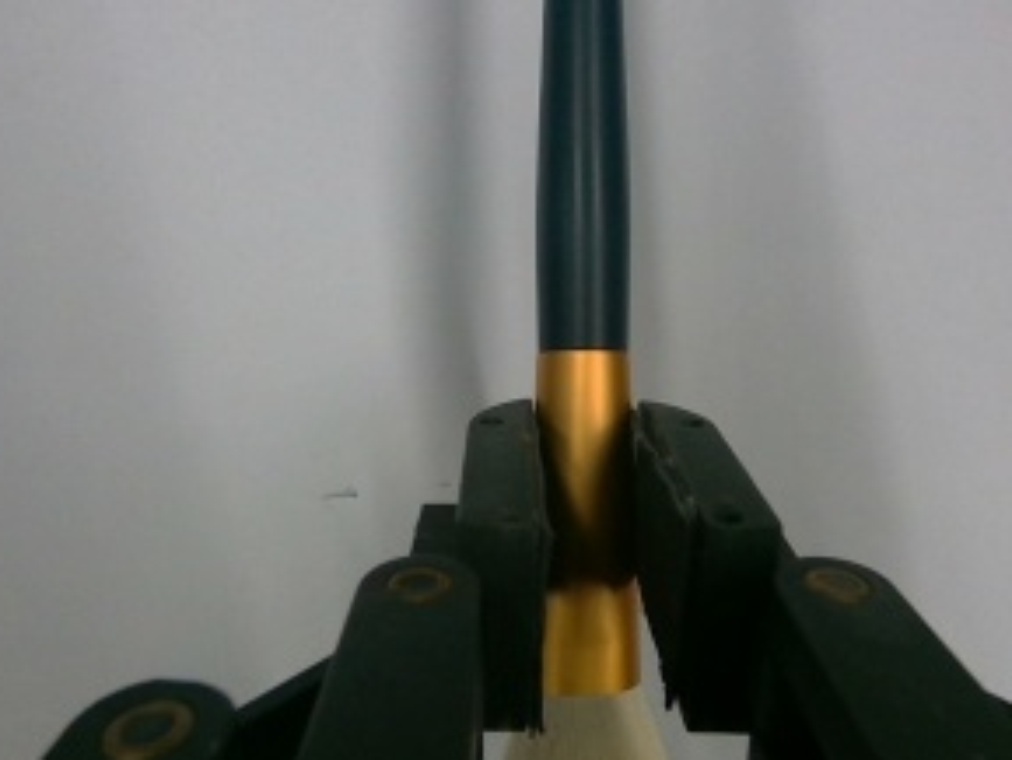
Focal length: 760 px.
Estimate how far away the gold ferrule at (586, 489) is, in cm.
8.5
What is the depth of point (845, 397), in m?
0.15
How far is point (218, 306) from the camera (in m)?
0.14
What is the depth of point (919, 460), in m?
0.15
